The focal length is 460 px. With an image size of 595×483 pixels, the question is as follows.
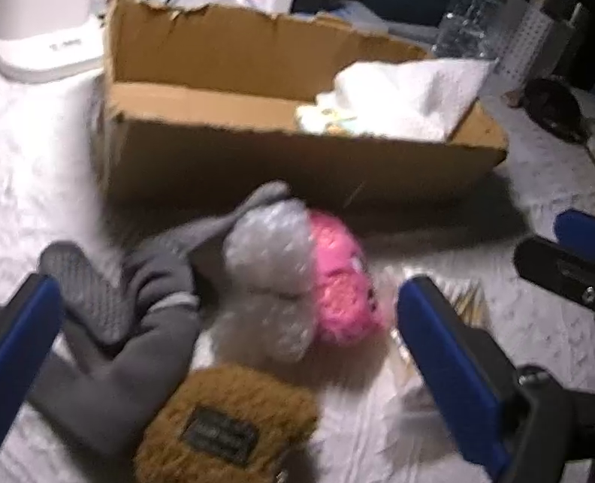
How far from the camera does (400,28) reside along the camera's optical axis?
0.565 meters

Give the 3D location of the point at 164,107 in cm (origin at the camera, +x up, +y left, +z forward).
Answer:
(8.9, 8.8, 28.7)

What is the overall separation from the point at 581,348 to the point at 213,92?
13.20 inches

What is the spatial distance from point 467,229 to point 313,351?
17.0 cm

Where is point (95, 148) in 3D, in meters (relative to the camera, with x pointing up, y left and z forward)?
(0.053, 0.118, 0.247)

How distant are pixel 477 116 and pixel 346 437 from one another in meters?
0.247

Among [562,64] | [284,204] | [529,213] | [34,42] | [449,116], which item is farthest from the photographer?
[562,64]

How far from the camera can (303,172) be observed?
24.2 centimetres

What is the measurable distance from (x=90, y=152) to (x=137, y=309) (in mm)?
118

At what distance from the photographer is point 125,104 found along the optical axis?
27.4 cm

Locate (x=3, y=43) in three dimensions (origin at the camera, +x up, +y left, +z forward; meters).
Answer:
(0.137, 0.210, 0.258)

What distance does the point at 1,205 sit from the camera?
19.8 centimetres

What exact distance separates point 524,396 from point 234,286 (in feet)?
0.415

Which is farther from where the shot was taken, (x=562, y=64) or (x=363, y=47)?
(x=562, y=64)

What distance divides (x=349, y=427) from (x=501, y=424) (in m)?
0.136

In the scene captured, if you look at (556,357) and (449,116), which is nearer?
(556,357)

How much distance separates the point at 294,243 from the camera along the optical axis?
0.176 m

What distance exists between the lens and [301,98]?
35.2cm

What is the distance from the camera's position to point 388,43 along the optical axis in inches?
13.52

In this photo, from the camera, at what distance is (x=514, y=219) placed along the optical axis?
0.359 meters

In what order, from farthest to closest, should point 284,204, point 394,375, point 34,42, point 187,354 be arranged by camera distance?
point 34,42 > point 394,375 > point 284,204 > point 187,354

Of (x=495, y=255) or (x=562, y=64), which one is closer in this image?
(x=495, y=255)

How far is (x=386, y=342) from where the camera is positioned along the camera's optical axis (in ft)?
0.781
